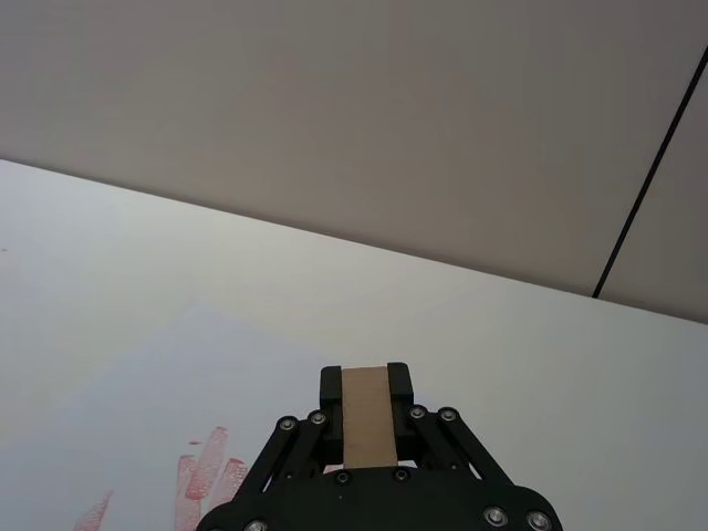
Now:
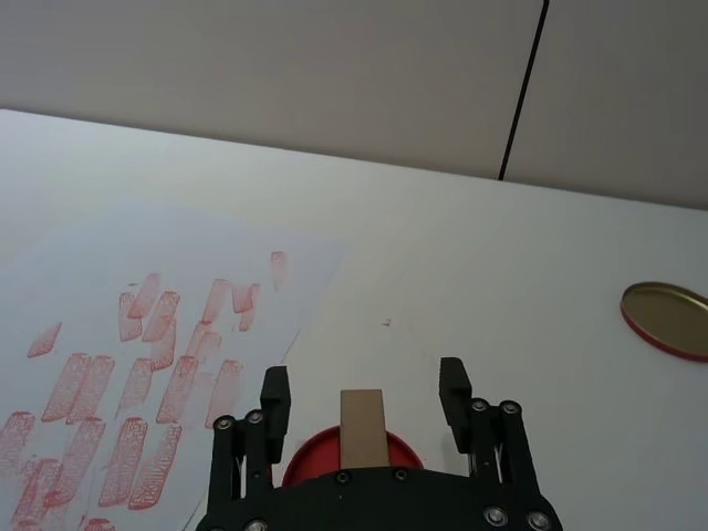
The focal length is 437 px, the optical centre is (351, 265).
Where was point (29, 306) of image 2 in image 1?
[75, 471]
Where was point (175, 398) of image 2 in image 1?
out of view
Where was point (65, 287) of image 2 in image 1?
[117, 442]
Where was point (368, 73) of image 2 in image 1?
[454, 179]
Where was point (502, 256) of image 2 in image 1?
[623, 421]
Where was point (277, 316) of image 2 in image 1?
hidden
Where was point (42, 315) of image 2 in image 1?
[89, 486]
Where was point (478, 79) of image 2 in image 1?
[581, 193]
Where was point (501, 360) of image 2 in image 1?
out of view
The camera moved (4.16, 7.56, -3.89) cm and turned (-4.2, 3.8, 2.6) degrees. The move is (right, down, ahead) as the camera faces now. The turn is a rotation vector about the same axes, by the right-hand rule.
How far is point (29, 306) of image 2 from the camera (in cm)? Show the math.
Same point in image 1: (75, 471)
Lens distortion: small
Corrected for the turn = (75, 471) rotated by (4.2, -3.8, -2.6) degrees = (52, 454)
Disparity in y = 454 - 306 = 148 px
Pixels from centre = 454 - 265 = 189 px
Depth = (focal length × move down - pixels from centre × move ahead) / disparity = (437 × 7.56 - 189 × (-3.89)) / 148 = (3303.72 - (-735.21)) / 148 = 4038.93 / 148 = 27.3 cm
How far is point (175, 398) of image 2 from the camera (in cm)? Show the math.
Same point in image 1: out of view, so can't triangulate
Depth ≈ 22.7 cm
